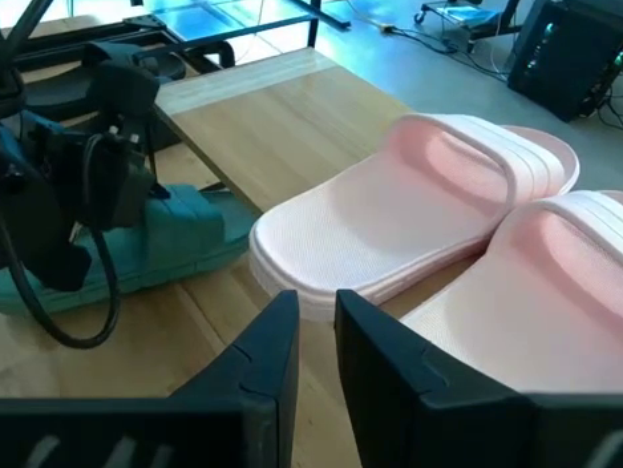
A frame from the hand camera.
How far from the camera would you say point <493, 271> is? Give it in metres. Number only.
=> 0.229
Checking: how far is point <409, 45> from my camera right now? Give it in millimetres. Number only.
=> 2924
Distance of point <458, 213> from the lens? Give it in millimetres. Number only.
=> 262
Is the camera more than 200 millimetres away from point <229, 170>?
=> Yes
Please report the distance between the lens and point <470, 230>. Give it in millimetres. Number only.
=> 250
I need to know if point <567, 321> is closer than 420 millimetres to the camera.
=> Yes
